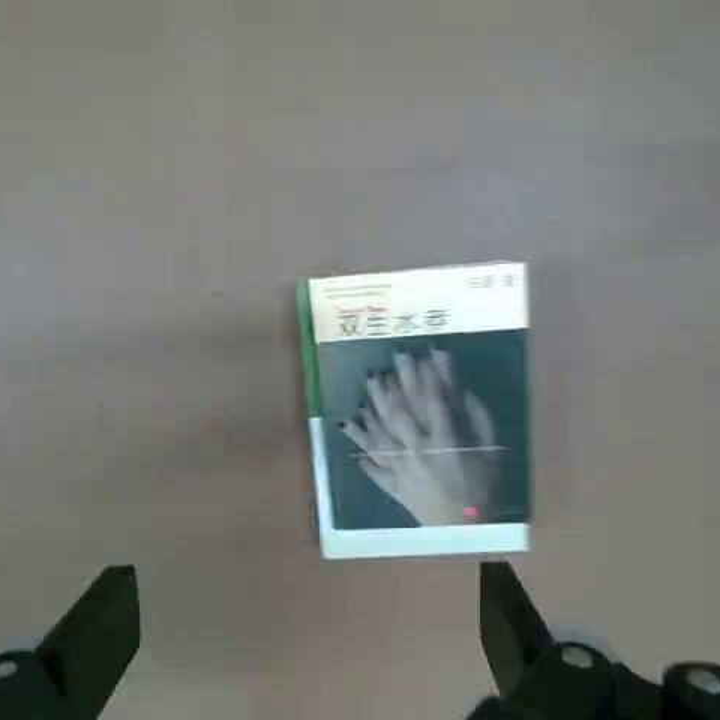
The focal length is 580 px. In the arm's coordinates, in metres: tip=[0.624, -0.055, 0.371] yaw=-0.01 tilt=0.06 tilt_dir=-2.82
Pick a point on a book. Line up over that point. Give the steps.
Book: pixel (414, 353)
Spot straight below the gripper: (357, 377)
Gap right in the image ≈ 0.046 m
Gap up in the image ≈ 0.020 m
Image right, in the arm's axes = (cos(yaw), sin(yaw)) = (cos(-0.01), sin(-0.01)) = (1.000, -0.010)
Image up, in the arm's axes = (-sin(yaw), cos(yaw)) = (0.010, 1.000)
Move = gap right × image right + gap up × image up = 0.046 × (1.000, -0.010) + 0.020 × (0.010, 1.000) = (0.046, 0.020) m
Target = tip + move = (0.624, -0.055) + (0.046, 0.020) = (0.670, -0.035) m
Distance to move = √(0.046² + 0.020²) = 0.050 m
Lined up to begin with (within 0.02 m)? 0.050 ≥ 0.02, so no
